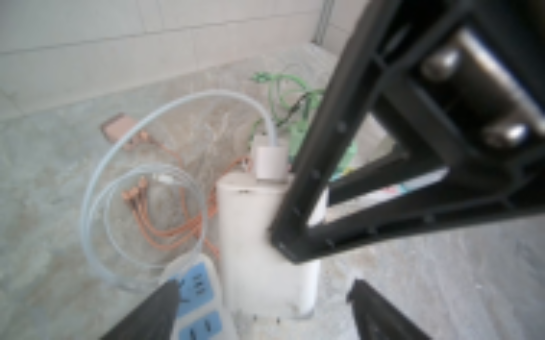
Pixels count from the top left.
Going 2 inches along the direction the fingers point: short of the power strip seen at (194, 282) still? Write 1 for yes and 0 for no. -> 1
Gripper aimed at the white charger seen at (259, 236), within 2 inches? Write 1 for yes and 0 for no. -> 1
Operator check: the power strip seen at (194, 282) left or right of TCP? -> Going by the photo, left.
